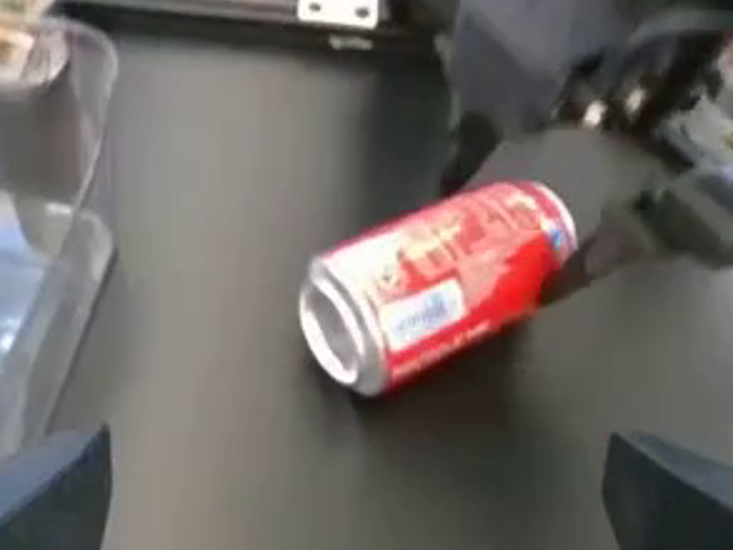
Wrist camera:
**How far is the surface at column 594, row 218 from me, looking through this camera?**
0.474 m.

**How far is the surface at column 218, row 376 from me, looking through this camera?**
0.374 m.

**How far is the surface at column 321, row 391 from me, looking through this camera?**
0.377 m.

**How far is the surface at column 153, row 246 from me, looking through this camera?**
0.416 m.

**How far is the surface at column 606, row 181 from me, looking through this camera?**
0.495 m.

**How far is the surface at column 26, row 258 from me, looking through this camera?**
0.395 m.

